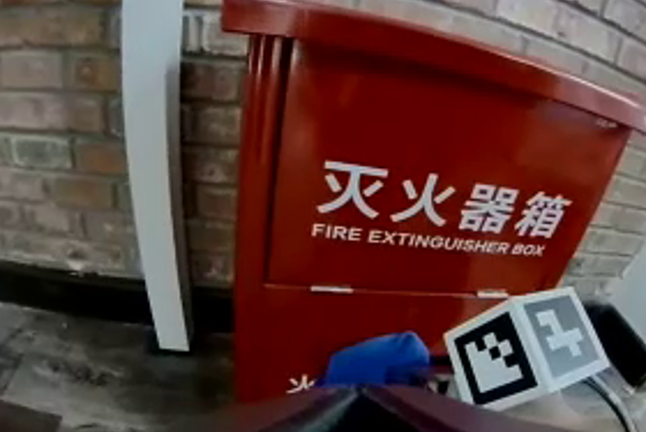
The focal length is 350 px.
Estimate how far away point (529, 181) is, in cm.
27.3
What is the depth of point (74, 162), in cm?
42.2
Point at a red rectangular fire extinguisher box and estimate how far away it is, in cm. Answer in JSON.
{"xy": [423, 174], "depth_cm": 25.8}
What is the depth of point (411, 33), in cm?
19.9
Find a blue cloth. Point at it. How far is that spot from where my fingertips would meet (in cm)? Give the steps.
Where the fingertips would meet: pixel (383, 377), depth ≈ 11.0 cm
Blue cloth: pixel (393, 359), depth ≈ 33.3 cm
Ahead = object depth - fingertip depth = 33.3 - 11.0 = 22.3 cm
Right of the fingertips ≈ 2.6 cm
Down from the fingertips ≈ 8.8 cm
Distance = √(ahead² + right² + down²) = √(22.3² + 2.6² + 8.8²) = 24.1 cm
